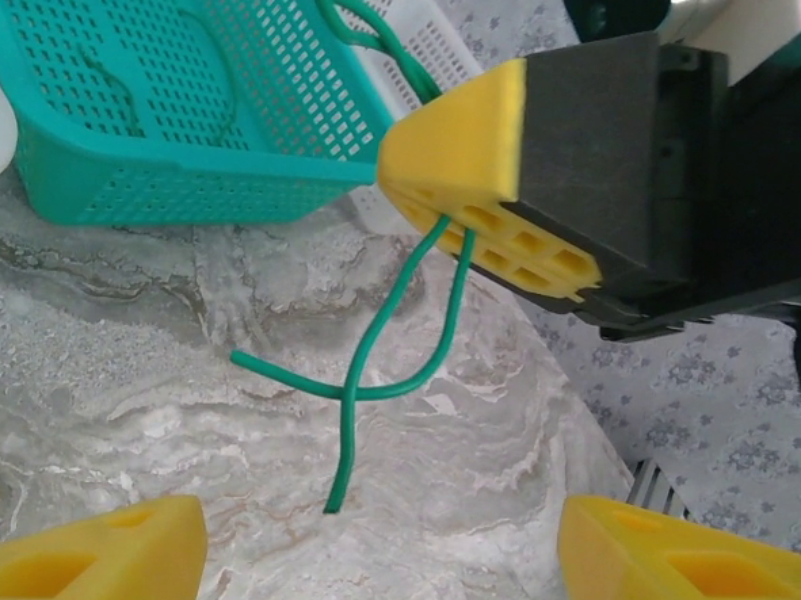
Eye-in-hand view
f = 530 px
left/right shift for the teal basket located at 164,203 - 12.6 cm left
the teal basket located at 164,203 vertical displacement from TCP boresight, wrist camera - 0.3 cm up
sensor-to-teal basket located at 164,203 distance - 30.9 cm
